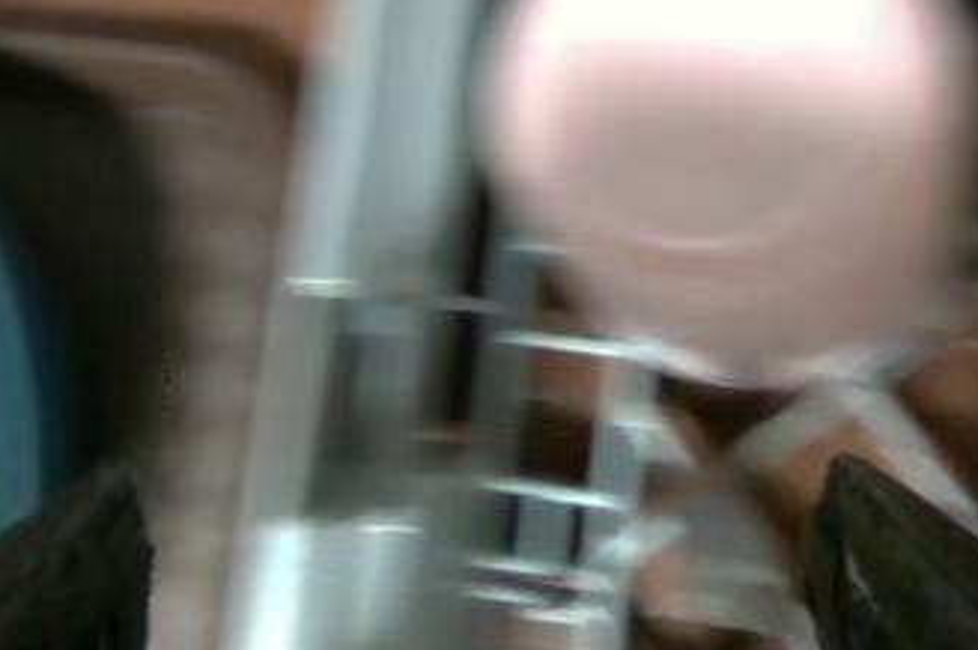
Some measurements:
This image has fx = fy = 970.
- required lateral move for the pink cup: Right.
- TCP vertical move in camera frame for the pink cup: Up.
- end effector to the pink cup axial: 3.9 cm.
